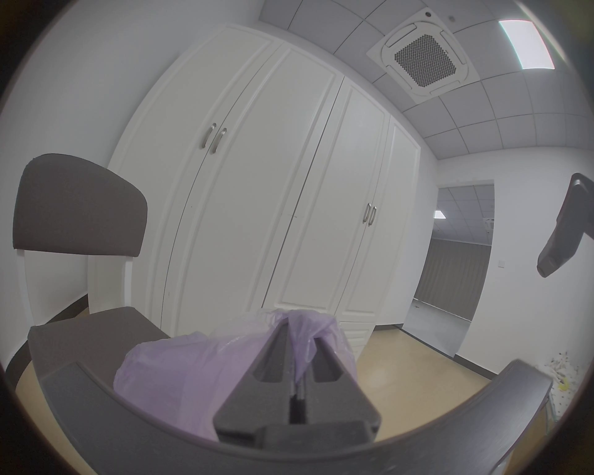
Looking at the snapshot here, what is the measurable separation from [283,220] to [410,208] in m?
0.88

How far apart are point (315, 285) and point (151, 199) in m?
0.76

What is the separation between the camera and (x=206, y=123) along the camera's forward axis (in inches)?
18.80

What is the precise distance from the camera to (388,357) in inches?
47.60

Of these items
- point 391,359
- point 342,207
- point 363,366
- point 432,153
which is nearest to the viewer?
point 342,207

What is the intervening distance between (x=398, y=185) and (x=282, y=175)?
0.74 meters

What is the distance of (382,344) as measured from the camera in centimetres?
148.0

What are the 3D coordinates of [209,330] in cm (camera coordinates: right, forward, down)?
(-36.6, 56.7, 39.0)

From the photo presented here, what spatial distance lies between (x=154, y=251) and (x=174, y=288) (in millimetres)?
160

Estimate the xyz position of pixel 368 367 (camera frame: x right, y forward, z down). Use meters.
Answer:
(0.601, 1.033, 1.080)

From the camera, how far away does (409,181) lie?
912 mm

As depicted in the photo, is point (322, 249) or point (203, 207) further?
point (322, 249)

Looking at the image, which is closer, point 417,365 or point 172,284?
point 172,284

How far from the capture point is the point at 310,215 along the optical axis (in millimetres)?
675

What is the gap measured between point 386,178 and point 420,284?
6172 millimetres

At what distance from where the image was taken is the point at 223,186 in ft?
1.77

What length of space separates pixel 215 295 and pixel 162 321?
274 millimetres

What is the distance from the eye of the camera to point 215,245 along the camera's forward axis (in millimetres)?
552

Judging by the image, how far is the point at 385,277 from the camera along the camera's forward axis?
91.1 centimetres

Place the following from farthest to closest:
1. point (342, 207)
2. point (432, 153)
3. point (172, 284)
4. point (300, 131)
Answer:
point (432, 153) > point (342, 207) > point (300, 131) > point (172, 284)

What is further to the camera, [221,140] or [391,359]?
[391,359]

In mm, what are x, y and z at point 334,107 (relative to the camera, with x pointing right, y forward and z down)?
(190, 655, -658)

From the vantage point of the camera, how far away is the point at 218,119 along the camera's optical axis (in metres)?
0.49
